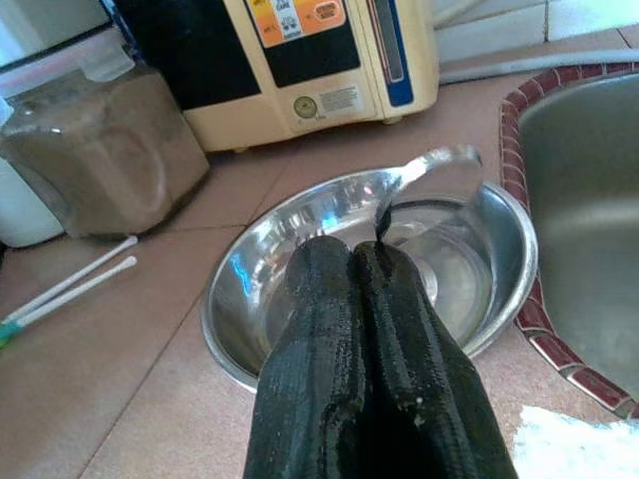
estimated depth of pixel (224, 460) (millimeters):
180
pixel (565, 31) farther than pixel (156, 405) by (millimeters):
195
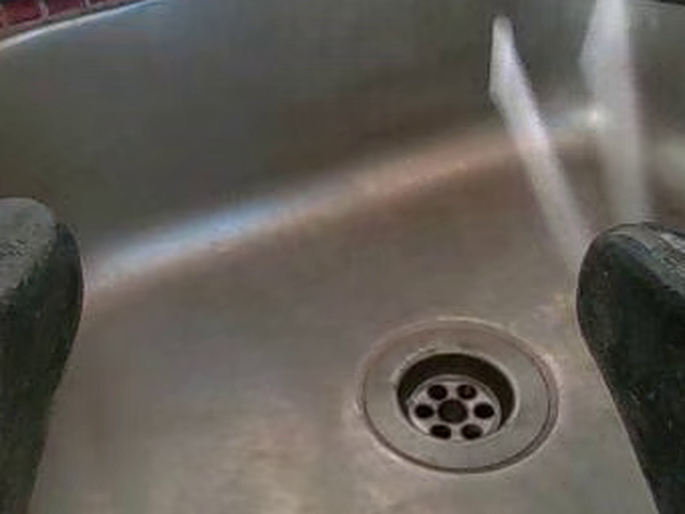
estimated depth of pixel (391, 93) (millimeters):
432
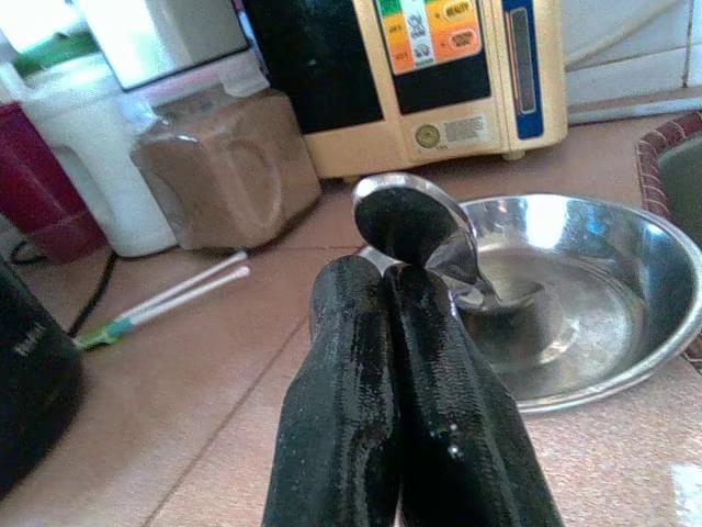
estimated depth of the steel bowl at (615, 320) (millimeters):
195
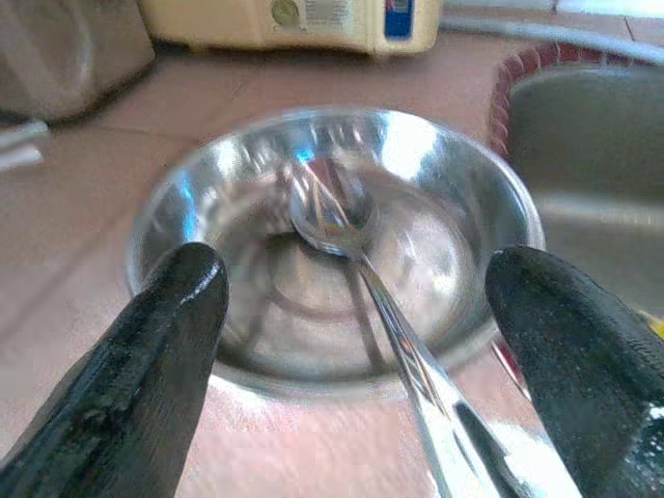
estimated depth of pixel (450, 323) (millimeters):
162
